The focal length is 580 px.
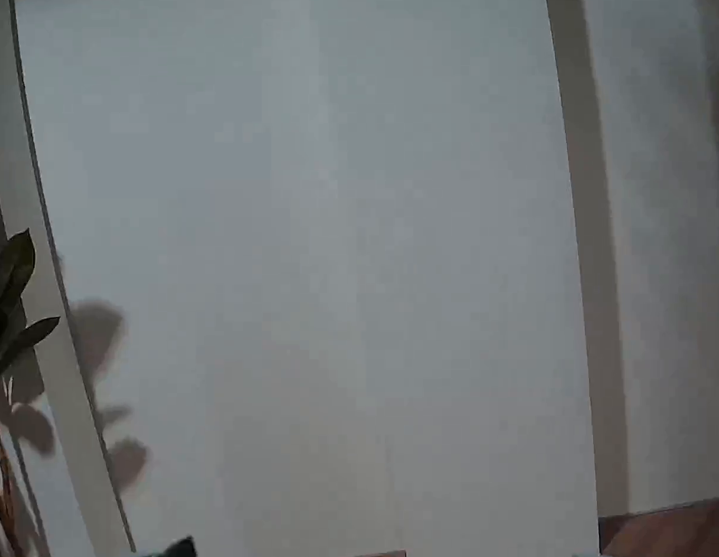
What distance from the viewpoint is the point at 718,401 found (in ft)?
4.829

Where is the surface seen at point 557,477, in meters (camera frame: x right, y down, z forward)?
(0.478, 0.464, 1.300)

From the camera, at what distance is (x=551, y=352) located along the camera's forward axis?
1293 millimetres

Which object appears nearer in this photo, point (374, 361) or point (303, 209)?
point (374, 361)

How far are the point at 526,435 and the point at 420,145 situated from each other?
0.700 meters

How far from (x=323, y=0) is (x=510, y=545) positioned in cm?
132.5

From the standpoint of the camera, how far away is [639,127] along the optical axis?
1.471 metres

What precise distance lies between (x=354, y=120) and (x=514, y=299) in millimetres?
524

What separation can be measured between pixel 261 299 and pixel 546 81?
0.842m

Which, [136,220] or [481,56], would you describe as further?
[136,220]

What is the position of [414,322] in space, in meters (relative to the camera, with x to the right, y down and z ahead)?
(0.123, 0.092, 1.306)

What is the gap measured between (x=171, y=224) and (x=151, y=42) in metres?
0.457

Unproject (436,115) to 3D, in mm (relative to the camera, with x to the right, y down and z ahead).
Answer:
(163, -354, 1291)

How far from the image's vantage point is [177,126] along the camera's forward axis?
1.504 m

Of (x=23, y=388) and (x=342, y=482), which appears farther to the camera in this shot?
(x=342, y=482)

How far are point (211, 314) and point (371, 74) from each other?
2.311 ft

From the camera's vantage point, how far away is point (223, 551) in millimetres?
1537

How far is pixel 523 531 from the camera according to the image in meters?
1.307

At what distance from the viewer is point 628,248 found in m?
1.478

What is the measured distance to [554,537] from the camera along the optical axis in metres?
1.305

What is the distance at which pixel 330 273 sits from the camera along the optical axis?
4.910 ft
